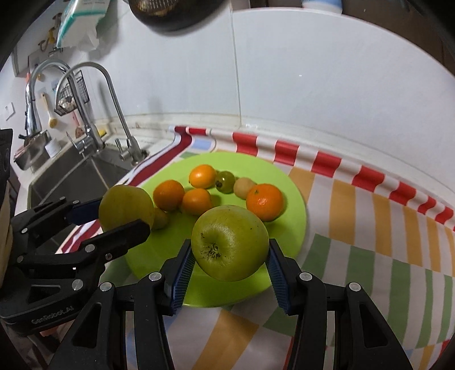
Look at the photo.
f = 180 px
Does moving the striped cloth at (376, 231) to the image centre require decreasing its x-coordinate?
Answer:
yes
Suppose the arm on whichever side of the frame is closer handles the lime green plate at (147, 257). Is that the left-side arm?
Answer:
yes
